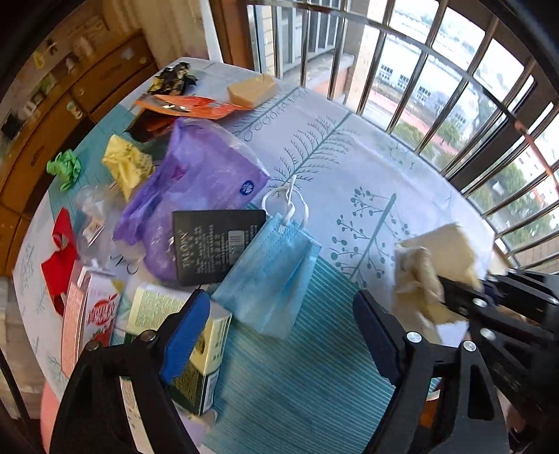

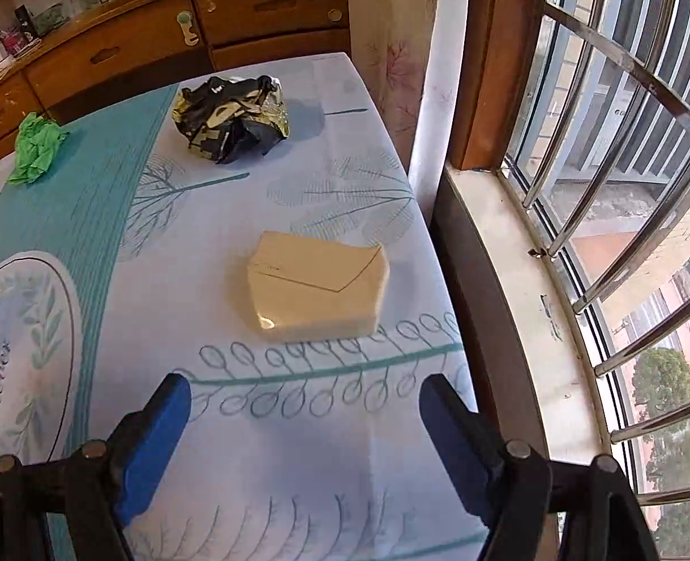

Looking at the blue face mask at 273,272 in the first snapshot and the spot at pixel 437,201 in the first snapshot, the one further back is the spot at pixel 437,201 in the first snapshot.
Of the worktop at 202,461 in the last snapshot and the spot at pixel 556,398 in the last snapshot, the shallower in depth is the worktop at 202,461 in the last snapshot.
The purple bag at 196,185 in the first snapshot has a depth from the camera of 16.2 centimetres.
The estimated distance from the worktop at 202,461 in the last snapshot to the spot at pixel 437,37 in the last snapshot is 53.9 centimetres.
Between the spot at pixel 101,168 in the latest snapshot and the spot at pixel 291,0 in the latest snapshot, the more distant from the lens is the spot at pixel 291,0 in the latest snapshot.
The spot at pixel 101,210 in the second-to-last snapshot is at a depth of 15.5 centimetres.
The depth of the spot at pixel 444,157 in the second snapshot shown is 65.3 centimetres.
